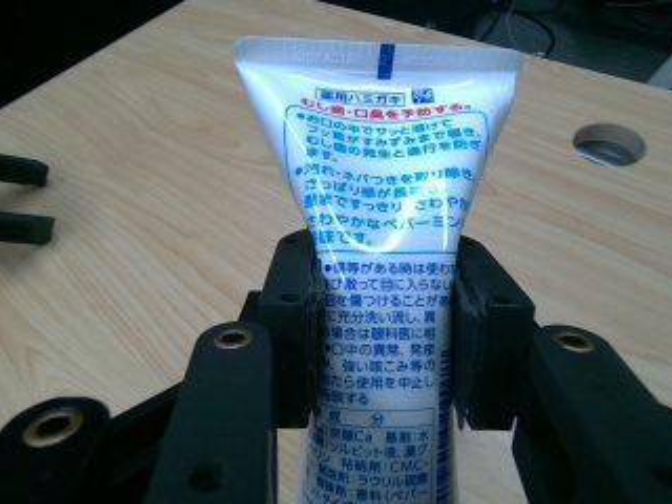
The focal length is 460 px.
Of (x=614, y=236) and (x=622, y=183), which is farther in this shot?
(x=622, y=183)

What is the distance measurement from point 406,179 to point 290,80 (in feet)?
0.10

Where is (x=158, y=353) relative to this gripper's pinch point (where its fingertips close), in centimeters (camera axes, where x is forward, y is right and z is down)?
(17.5, -12.1, 5.8)

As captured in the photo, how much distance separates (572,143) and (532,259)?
116mm

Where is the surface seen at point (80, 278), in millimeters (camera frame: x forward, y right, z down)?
(336, -188, 19)

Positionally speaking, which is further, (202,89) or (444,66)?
(202,89)

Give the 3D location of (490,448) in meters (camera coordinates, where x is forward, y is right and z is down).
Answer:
(0.226, 0.077, 0.098)

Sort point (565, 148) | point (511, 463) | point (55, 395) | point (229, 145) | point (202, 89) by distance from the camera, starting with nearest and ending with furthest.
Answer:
point (511, 463), point (55, 395), point (565, 148), point (229, 145), point (202, 89)

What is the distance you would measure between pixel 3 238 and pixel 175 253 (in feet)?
0.42

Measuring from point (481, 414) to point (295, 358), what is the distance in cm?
3.4

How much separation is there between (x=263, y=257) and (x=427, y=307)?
0.24 m

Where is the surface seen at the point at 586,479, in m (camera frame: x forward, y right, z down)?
(0.052, 0.029, 0.026)

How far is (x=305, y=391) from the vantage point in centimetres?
7.9

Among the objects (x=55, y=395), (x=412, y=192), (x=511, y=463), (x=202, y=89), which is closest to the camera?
(x=412, y=192)

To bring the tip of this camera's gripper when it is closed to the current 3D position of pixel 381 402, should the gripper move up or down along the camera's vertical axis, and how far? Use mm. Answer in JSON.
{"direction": "down", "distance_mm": 22}

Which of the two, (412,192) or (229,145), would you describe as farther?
(229,145)

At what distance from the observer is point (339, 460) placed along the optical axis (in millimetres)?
86

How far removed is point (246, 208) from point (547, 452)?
1.019ft

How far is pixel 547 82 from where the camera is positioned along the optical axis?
0.39m

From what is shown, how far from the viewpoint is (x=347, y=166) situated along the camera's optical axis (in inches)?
3.56

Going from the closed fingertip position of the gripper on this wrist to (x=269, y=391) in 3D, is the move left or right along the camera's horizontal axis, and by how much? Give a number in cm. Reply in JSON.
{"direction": "left", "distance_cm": 1.8}

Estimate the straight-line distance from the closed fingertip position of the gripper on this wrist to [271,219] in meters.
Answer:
0.24

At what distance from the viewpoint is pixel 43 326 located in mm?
313

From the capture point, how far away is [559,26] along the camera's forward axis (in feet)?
5.22

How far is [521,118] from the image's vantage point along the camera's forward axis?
1.210ft

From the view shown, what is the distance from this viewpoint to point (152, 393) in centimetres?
27.1

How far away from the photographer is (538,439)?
0.224ft
